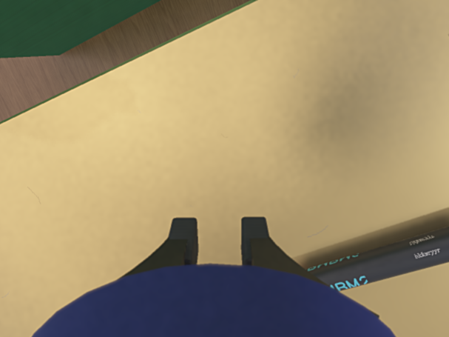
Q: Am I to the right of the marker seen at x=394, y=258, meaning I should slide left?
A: No.
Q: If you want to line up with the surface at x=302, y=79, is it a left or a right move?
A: Right.
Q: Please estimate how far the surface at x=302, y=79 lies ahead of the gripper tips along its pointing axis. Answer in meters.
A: Roughly 0.104 meters.
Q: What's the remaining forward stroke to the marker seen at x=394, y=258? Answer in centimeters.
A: Roughly 6.1 centimeters.
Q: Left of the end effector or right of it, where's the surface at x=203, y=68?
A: Left.
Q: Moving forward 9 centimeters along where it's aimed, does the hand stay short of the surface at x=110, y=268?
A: Yes.
